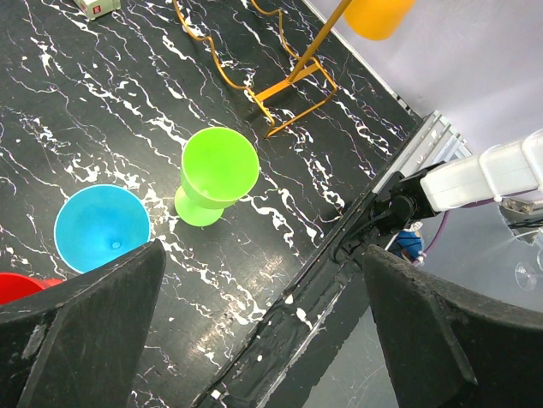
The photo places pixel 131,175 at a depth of 0.48 m.
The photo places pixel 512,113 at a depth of 0.62 m.
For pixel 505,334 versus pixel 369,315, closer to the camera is pixel 505,334.
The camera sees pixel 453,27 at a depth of 0.58 m.
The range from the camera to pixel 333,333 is 0.52 m.
